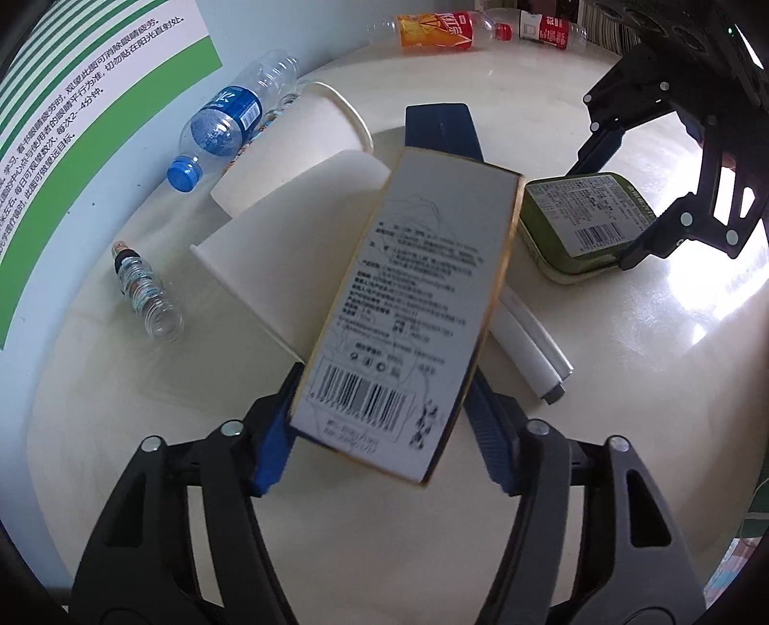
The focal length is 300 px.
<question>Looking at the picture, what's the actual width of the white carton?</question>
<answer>4.5 centimeters</answer>
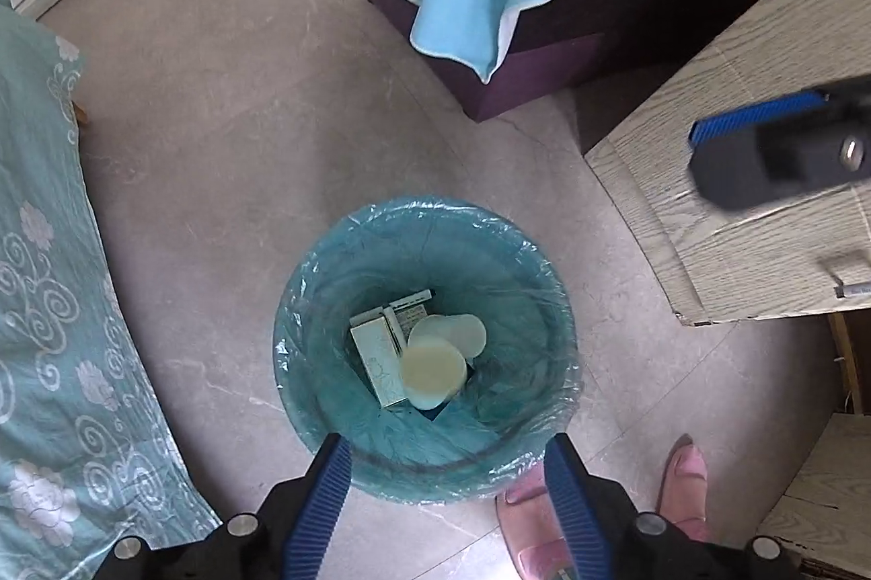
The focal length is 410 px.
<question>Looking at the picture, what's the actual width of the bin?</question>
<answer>23.5 centimeters</answer>
